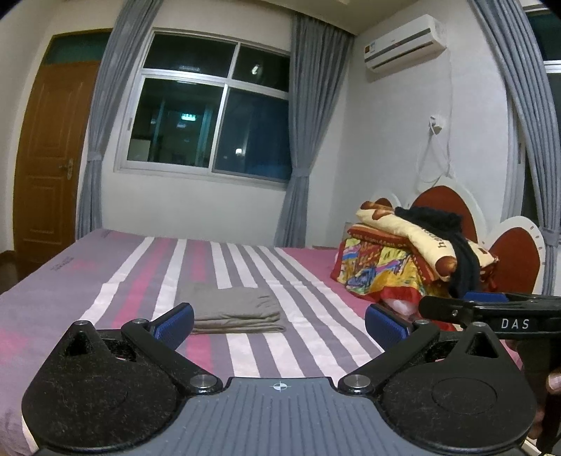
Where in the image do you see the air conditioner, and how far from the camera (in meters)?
(403,44), 1.415 meters

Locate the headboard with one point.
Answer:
(442, 207)

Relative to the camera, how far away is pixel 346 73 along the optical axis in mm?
2391

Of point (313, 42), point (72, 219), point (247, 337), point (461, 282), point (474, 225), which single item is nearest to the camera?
point (247, 337)

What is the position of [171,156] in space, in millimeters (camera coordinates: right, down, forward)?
(-989, -804, 2101)

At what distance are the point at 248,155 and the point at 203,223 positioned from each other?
0.764 metres

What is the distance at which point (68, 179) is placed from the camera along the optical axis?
1.674 meters

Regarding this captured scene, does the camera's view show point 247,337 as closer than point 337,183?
Yes

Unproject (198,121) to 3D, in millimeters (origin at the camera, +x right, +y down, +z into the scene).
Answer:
(-758, -1143, 2122)

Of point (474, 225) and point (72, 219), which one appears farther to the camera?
point (72, 219)

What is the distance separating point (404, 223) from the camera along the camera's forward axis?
101.9cm

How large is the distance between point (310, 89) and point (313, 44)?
0.569 m

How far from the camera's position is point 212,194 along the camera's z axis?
7.396 ft

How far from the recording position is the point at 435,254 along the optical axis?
0.839 meters

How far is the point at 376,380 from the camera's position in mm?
62

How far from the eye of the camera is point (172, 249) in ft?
4.264

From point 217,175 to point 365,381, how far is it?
93.23 inches

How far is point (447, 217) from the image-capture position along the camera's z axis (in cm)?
95.5

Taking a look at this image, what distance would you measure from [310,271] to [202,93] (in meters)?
1.926
